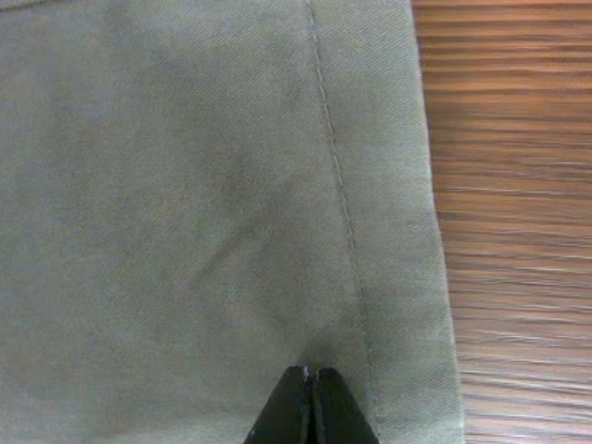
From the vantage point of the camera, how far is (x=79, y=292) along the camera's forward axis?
0.11 m

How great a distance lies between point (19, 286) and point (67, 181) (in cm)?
2.7

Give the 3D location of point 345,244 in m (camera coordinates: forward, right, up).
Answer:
(0.096, 0.010, -0.005)

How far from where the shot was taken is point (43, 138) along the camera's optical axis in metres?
0.11

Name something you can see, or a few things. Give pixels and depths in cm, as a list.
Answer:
- leg hem (433, 250): 9.4 cm

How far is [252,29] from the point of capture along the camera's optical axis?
95 millimetres

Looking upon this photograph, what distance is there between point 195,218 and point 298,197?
0.91 inches

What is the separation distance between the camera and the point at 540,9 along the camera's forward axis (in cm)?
8.9

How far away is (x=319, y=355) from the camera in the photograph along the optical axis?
10.0cm

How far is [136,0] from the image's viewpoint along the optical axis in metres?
0.10

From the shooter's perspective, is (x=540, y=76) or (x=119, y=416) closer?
(x=540, y=76)

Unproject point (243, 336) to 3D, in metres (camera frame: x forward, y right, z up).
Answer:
(0.103, -0.011, -0.025)

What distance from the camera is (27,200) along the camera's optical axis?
108mm

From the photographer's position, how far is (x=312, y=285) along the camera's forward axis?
9.8cm

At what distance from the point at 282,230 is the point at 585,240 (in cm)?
6.0

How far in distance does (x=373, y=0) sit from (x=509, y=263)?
0.06m
